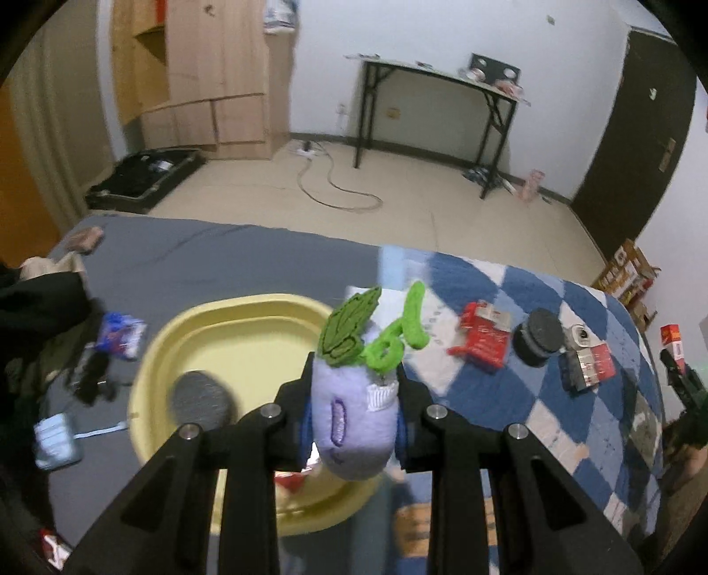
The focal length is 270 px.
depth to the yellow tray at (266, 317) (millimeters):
315
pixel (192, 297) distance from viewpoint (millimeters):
346
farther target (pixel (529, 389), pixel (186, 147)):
pixel (186, 147)
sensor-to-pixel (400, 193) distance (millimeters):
1410
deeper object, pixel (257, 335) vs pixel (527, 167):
pixel (527, 167)
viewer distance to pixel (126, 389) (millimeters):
252
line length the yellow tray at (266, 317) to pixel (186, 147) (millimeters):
1890
